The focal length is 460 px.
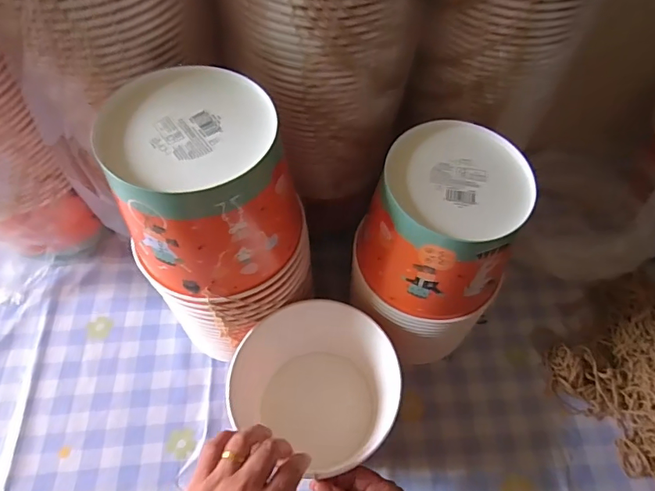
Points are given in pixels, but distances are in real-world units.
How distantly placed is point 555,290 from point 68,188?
0.65 m

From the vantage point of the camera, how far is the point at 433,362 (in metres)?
0.59

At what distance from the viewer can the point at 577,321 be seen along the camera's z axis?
0.64m

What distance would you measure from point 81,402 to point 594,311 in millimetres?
667

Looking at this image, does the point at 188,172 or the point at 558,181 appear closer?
the point at 188,172

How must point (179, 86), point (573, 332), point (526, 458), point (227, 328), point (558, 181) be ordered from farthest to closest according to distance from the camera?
1. point (558, 181)
2. point (573, 332)
3. point (526, 458)
4. point (227, 328)
5. point (179, 86)

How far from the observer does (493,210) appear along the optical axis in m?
0.38

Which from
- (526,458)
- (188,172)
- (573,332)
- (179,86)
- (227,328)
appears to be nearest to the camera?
(188,172)

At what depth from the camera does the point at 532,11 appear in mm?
364

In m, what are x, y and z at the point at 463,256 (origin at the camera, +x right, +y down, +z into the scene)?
(0.113, 0.009, 0.374)

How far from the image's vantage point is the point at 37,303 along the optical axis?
0.64 metres

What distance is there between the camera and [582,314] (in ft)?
2.06

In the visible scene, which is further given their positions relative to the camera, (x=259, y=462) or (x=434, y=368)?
(x=434, y=368)

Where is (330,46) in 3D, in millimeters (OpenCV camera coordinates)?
(4, -162, 378)

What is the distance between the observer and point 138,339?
0.62 metres

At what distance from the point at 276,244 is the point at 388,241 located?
0.10m

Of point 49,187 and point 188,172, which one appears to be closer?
point 188,172

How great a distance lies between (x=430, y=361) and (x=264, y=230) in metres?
0.32

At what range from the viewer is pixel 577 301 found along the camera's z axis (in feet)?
2.09

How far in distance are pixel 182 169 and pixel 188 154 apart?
18mm

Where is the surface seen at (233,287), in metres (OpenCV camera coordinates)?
(-0.082, 0.038, 0.422)

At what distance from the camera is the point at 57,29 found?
366mm

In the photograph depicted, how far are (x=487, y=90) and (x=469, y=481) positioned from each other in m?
0.43
